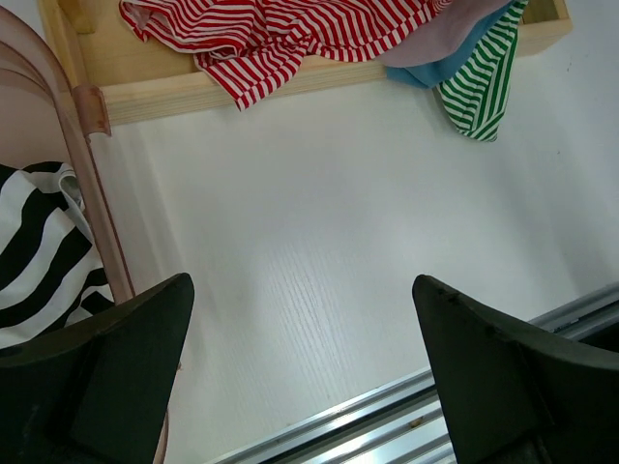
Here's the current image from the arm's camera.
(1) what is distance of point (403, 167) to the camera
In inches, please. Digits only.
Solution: 17.4
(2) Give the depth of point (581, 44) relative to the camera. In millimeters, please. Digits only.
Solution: 523
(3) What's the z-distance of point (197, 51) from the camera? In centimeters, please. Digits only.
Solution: 36.8
